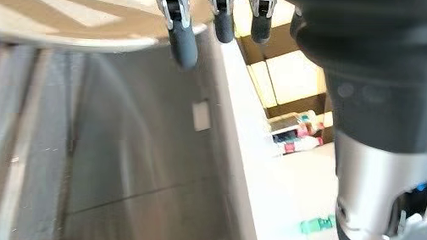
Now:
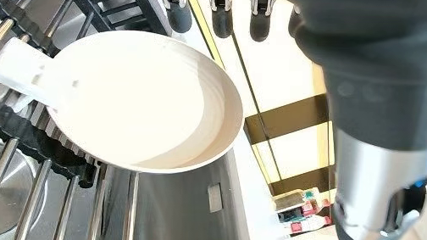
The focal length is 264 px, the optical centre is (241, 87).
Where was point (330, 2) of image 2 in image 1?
on the gripper
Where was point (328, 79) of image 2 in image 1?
on the gripper
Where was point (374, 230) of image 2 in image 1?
on the gripper
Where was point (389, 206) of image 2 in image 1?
on the gripper
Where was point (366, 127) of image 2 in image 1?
on the gripper
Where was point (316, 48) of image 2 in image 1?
on the gripper
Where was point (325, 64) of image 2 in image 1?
on the gripper
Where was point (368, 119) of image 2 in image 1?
on the gripper
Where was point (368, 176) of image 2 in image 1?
on the gripper
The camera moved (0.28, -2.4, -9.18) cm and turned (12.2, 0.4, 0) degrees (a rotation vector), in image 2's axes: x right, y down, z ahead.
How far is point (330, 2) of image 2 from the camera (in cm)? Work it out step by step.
Match in image 1: it moves with the camera, so can't triangulate
Estimated depth ≈ 5.4 cm
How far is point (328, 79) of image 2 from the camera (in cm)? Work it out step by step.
Match in image 1: it moves with the camera, so can't triangulate
Estimated depth ≈ 6.2 cm
